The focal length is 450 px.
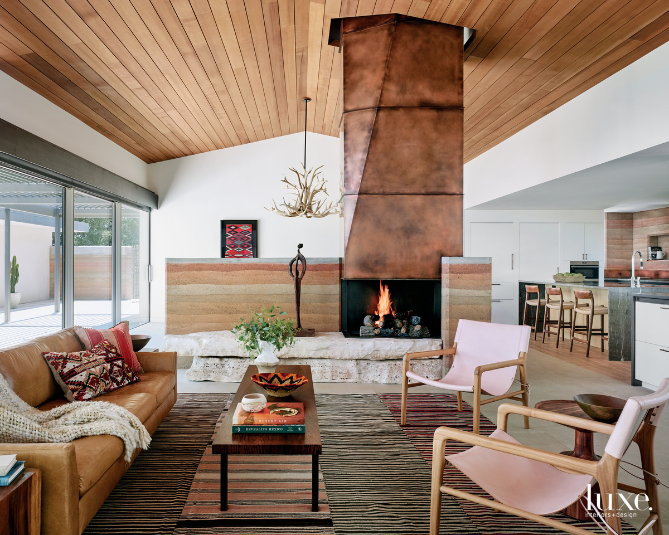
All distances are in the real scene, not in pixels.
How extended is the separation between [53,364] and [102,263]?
13.6ft

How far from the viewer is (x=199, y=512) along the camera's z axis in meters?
2.03

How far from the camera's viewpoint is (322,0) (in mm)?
3896

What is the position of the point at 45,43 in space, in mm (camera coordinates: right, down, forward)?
(-2306, -1789, 3594)

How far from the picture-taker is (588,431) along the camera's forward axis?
6.82ft

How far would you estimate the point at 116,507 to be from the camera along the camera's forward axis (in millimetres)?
2086

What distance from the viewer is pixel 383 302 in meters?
4.74

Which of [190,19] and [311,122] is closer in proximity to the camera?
[190,19]

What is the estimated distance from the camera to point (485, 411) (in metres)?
3.55

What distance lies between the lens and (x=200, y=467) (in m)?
2.47

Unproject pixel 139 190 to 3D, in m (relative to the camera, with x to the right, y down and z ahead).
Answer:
(-3.09, -1.22, 7.12)

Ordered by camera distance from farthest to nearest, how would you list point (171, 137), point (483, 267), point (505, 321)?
point (505, 321) > point (171, 137) > point (483, 267)

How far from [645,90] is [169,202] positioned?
6926 mm

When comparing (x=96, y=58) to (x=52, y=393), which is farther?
(x=96, y=58)

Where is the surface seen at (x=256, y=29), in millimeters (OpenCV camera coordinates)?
(-722, -2206, 4172)

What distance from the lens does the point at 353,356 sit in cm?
427

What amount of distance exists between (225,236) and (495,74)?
199 inches

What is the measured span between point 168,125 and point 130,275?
101 inches

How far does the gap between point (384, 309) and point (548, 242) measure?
498cm

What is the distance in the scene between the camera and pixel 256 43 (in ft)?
14.5

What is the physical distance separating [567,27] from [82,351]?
4.25 meters

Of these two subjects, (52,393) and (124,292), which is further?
(124,292)

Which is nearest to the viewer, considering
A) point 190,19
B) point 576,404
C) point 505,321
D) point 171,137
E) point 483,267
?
point 576,404
